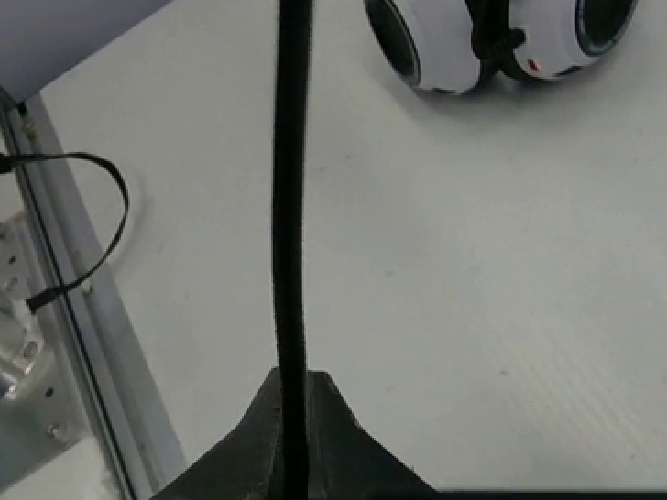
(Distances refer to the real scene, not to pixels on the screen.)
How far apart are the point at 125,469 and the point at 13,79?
41.7 centimetres

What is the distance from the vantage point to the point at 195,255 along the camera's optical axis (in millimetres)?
451

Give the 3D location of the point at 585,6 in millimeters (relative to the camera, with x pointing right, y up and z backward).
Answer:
(127, 123, -372)

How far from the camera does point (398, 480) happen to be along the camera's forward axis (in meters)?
0.091

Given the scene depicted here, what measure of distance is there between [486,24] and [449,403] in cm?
19.6

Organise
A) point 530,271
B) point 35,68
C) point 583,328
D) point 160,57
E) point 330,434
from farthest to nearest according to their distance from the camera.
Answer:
point 35,68 > point 160,57 > point 530,271 > point 583,328 > point 330,434

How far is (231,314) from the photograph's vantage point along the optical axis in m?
0.417

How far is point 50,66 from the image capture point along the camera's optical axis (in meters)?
0.651

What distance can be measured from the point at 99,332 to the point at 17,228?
11.7cm

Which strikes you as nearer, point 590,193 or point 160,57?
point 590,193

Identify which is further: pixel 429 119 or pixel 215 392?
pixel 429 119

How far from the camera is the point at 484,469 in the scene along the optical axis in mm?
325

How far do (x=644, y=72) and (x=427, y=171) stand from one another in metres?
0.133

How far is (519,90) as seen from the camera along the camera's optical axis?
0.439m

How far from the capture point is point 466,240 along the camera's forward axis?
0.394 m

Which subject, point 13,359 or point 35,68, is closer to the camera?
point 13,359

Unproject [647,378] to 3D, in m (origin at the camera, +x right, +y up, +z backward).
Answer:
(0.141, -0.058, -0.326)

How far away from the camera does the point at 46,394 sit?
0.414 m

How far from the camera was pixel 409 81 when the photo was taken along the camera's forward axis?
43.5 centimetres

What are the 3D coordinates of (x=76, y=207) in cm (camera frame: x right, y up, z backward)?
(-18.5, 3.0, -51.1)

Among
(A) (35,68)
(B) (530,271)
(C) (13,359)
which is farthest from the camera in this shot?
(A) (35,68)

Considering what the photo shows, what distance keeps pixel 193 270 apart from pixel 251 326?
0.063 m

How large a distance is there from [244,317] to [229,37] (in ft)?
0.829
